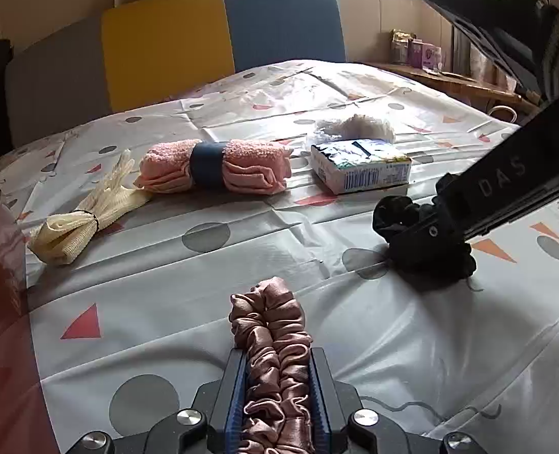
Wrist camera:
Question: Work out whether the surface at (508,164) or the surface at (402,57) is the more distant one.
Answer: the surface at (402,57)

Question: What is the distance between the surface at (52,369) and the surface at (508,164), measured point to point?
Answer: around 8.0 in

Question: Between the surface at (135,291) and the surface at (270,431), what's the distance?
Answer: around 4.4 in

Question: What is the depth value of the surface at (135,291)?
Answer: around 6.1 in

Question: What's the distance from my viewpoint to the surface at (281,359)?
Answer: around 4.1 in

